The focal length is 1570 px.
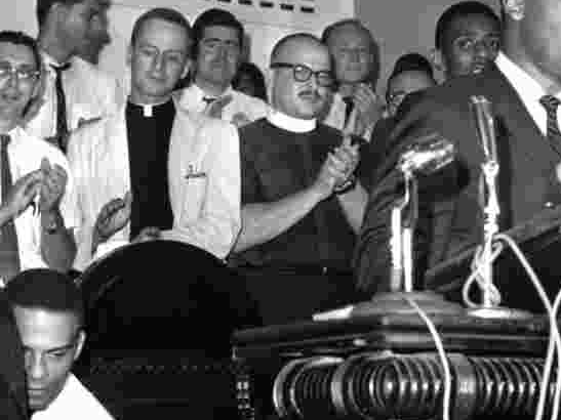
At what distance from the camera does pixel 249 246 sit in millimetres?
6441

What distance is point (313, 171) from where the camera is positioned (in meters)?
6.73

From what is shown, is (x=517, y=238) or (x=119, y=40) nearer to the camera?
(x=517, y=238)

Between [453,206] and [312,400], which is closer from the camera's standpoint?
[312,400]

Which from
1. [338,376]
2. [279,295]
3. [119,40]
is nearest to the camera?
[338,376]

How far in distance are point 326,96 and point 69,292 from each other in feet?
8.30

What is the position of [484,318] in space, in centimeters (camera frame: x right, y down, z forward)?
(35, 19, 271)

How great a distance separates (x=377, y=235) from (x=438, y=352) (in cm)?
70

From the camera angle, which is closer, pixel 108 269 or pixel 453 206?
pixel 453 206

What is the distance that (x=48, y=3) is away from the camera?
7788 millimetres

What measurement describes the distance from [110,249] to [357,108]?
77.6 inches

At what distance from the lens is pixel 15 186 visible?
5910 millimetres

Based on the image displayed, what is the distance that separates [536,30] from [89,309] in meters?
1.87

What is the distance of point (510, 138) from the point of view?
151 inches

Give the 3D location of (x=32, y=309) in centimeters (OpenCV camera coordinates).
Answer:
(-71, 29, 451)

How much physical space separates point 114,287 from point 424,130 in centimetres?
176

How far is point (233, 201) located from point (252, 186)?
0.19 m

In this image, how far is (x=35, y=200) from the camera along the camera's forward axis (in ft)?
19.8

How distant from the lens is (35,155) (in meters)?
6.39

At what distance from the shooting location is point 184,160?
6747 mm

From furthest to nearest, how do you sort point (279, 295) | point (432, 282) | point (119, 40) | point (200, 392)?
point (119, 40)
point (279, 295)
point (200, 392)
point (432, 282)

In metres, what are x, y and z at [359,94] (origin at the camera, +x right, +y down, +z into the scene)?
(0.39, -0.57, 7.81)

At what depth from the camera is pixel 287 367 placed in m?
2.91
